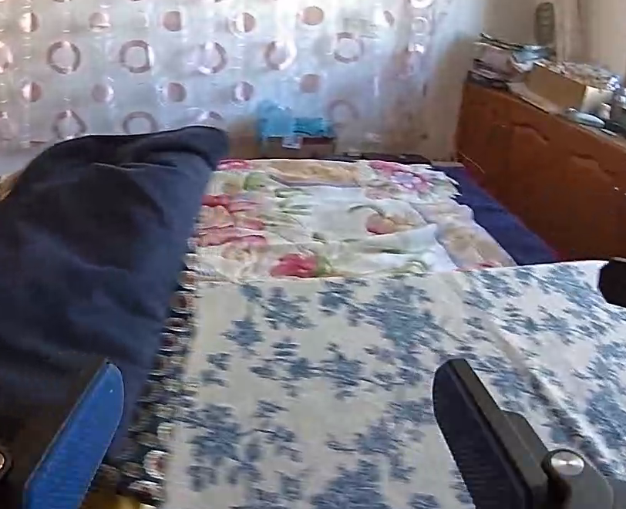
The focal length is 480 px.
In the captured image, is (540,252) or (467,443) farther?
(540,252)

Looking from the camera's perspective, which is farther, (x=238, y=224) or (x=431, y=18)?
(x=431, y=18)

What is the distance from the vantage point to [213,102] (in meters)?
1.977

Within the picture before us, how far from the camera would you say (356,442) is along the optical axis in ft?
0.932

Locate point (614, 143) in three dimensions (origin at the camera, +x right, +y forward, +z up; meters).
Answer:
(1.070, 1.411, 0.381)

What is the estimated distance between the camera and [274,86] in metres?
2.011

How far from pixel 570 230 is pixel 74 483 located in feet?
6.281

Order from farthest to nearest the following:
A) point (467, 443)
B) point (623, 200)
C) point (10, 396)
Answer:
1. point (623, 200)
2. point (10, 396)
3. point (467, 443)

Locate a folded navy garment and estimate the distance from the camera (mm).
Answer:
(58, 267), 214 mm

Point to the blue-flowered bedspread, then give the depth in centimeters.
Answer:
(366, 406), 31.3 centimeters

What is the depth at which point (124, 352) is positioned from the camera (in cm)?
20.6

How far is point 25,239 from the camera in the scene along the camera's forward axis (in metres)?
0.226

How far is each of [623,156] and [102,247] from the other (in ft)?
5.509

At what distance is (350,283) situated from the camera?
43.9cm

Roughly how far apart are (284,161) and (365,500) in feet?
4.190

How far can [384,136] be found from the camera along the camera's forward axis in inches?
88.31

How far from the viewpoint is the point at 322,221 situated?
3.704ft

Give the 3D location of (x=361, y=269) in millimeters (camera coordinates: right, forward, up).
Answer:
(98, 956, -30)

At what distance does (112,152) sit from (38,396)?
0.606 feet

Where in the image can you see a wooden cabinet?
(597, 182)
